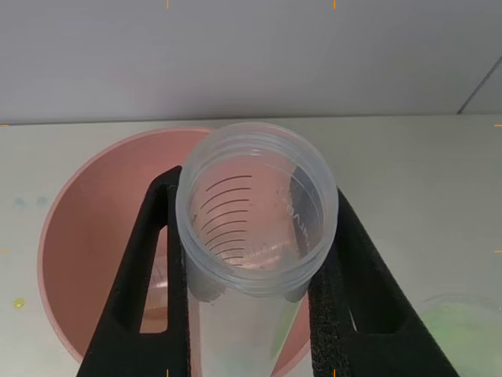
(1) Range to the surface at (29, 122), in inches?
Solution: 13.6 inches, roughly.
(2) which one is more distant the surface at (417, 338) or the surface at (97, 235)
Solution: It's the surface at (97, 235).
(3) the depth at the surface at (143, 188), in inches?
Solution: About 11.5 inches.
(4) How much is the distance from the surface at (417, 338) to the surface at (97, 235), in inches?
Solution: It's about 9.1 inches.
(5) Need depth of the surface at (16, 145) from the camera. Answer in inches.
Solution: It's roughly 13.3 inches from the lens.
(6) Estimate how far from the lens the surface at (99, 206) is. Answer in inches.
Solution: About 10.7 inches from the camera.
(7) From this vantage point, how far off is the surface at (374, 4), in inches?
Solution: The depth is 11.7 inches.
